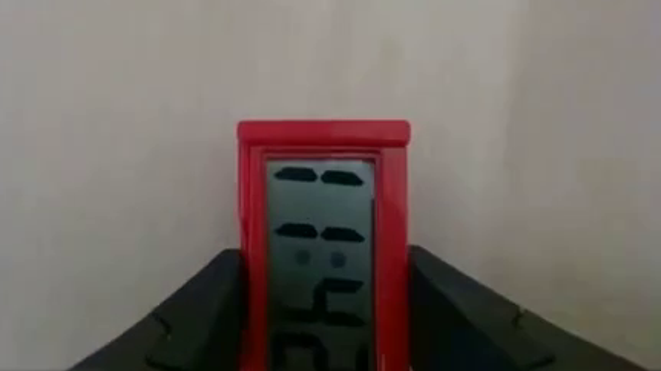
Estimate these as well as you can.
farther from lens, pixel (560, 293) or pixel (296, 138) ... Pixel (560, 293)
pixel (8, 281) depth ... 0.11 metres
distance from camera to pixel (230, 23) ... 0.12 metres
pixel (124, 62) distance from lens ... 0.12 metres
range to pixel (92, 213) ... 0.11 metres
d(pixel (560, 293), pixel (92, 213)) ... 0.11 metres
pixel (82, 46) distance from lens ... 0.12 metres
